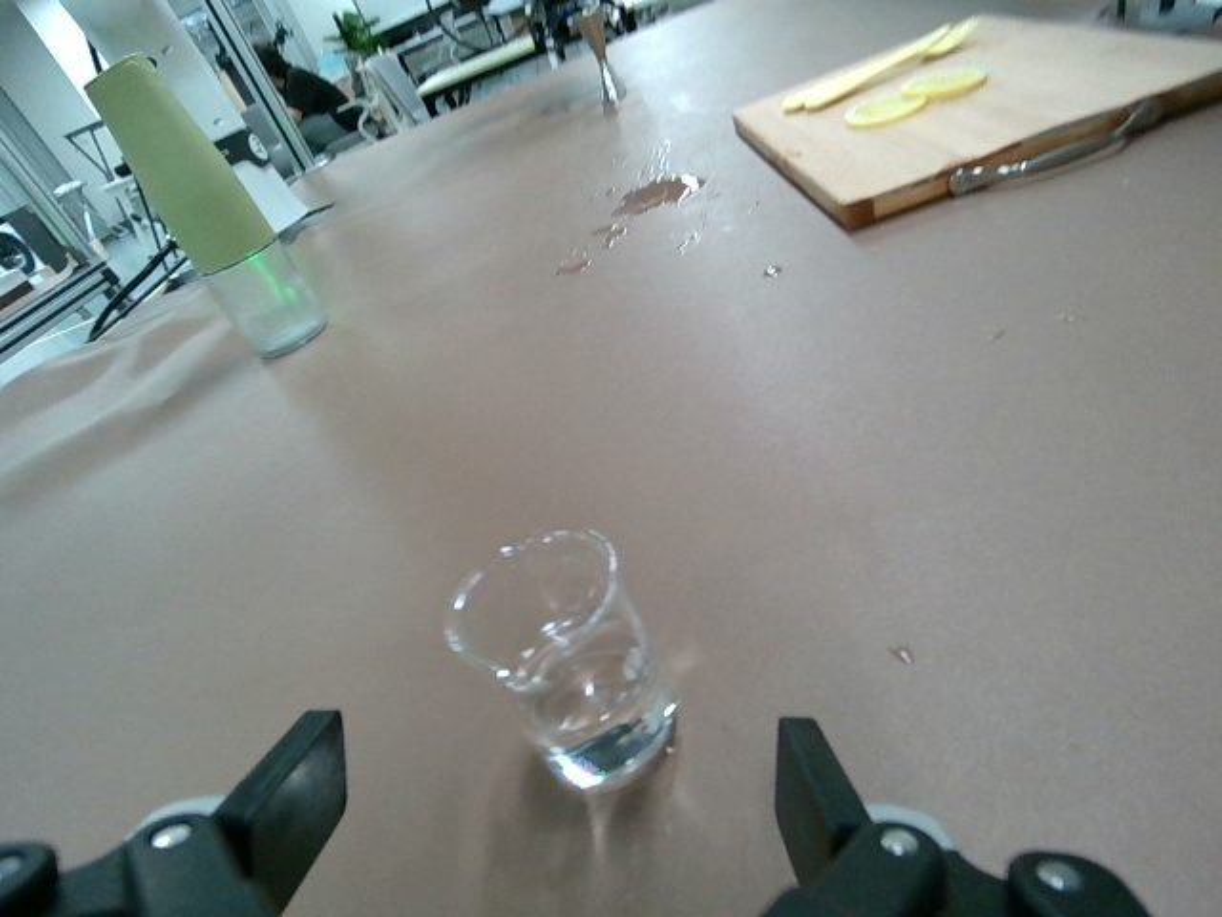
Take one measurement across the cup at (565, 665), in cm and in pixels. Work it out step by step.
Actual span ≈ 4.8 cm
Edge pixels: (515, 706), (634, 610)
Apparent span = sqrt((634 - 515)^2 + (706 - 610)^2) = 153 px
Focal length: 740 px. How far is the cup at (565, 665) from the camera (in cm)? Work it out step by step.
Depth = focal length * actual span / apparent span = 740 * 4.8 / 153 = 23.2 cm
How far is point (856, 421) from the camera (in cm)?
29.7
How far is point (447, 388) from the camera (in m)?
0.461
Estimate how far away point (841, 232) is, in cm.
44.3
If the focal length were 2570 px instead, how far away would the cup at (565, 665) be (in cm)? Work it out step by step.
Depth = focal length * actual span / apparent span = 2570 * 4.8 / 153 = 80.6 cm
